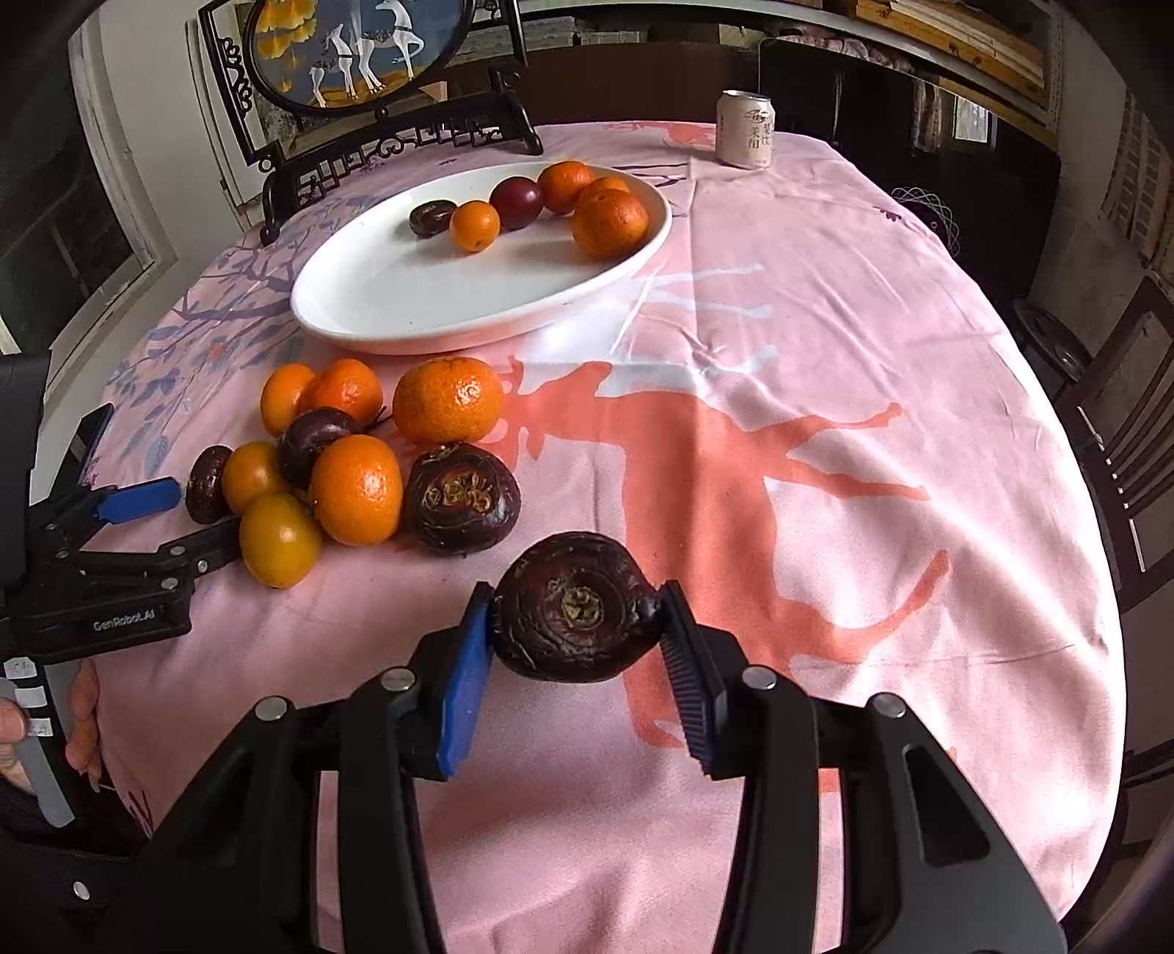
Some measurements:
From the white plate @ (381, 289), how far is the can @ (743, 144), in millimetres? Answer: 395 millimetres.
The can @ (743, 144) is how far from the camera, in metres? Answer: 0.360 metres.
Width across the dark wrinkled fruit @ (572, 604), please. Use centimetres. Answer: 4.0 centimetres.
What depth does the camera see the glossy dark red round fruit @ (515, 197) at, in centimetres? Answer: 26.4 centimetres.
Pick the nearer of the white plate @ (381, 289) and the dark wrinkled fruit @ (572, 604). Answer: The dark wrinkled fruit.
